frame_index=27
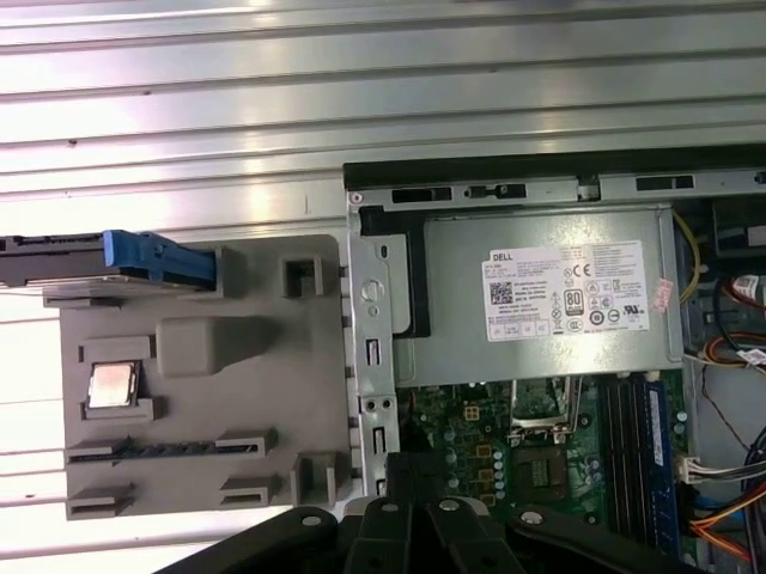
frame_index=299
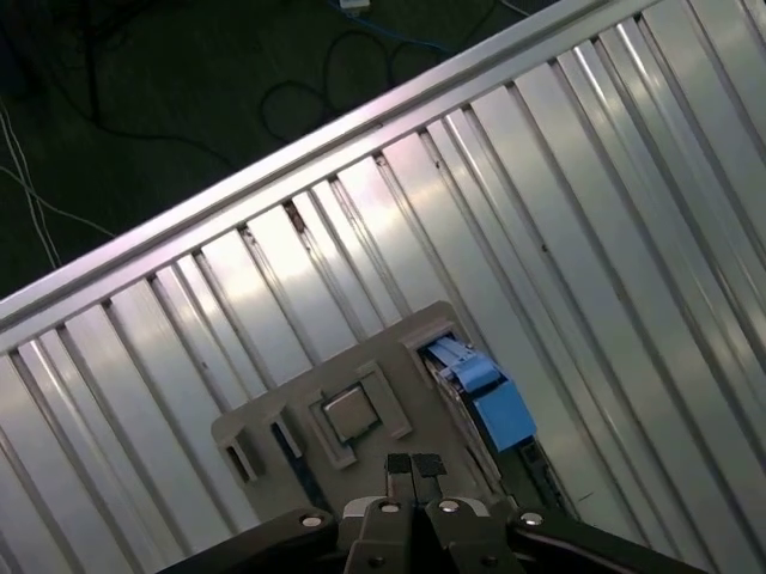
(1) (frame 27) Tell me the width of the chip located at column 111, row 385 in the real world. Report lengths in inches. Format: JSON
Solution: {"value_in": 1.4}
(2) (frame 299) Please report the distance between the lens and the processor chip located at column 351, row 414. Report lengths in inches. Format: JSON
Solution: {"value_in": 14.0}
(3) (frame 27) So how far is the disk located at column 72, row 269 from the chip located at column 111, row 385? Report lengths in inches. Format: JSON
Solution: {"value_in": 6.6}
